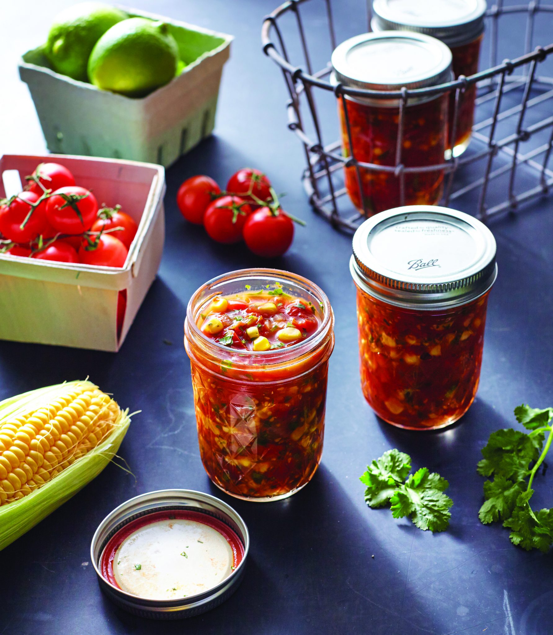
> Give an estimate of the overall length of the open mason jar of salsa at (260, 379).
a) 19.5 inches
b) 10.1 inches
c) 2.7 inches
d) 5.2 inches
d
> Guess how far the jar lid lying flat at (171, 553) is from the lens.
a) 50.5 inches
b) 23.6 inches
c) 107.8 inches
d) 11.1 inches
b
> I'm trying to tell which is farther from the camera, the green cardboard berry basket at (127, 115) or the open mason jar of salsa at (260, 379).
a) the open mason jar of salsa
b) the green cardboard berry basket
b
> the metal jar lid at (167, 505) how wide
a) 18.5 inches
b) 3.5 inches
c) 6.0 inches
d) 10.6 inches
b
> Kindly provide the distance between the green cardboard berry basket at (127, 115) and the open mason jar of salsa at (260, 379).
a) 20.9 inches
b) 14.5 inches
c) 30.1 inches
b
